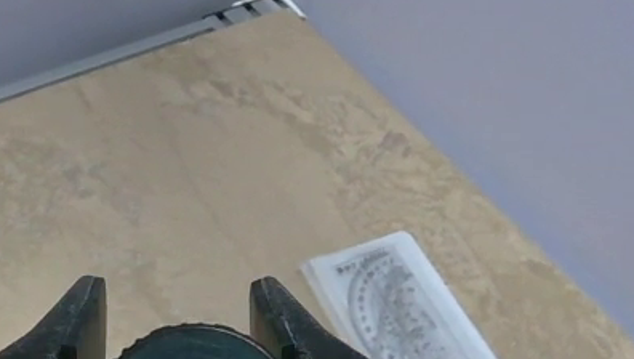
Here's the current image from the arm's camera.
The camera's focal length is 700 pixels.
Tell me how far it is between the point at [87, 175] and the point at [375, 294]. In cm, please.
18.7 centimeters
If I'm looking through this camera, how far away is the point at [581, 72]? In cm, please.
43.8 centimeters
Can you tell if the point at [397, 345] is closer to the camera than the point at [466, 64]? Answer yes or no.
yes
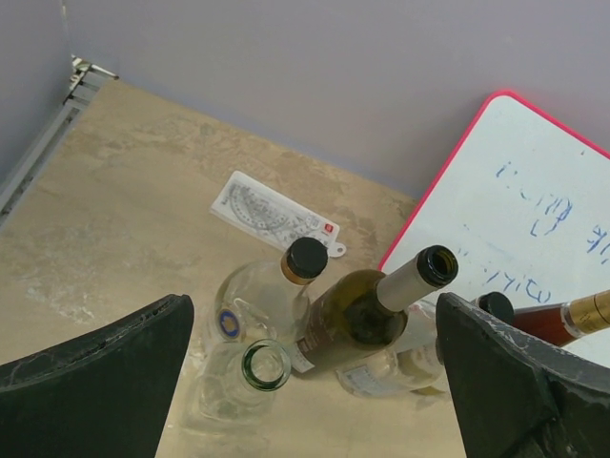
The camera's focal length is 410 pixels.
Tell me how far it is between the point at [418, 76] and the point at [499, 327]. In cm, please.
46.7 centimeters
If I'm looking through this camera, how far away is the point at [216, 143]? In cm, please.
61.1 centimeters
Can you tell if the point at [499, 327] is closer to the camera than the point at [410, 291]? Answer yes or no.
yes
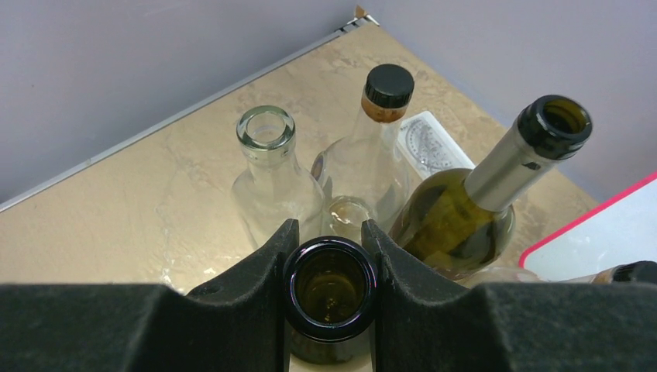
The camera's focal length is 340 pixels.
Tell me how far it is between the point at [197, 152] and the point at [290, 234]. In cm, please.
38.0 centimeters
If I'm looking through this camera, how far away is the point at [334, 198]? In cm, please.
28.0 centimeters
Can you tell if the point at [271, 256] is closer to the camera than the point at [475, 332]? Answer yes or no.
no
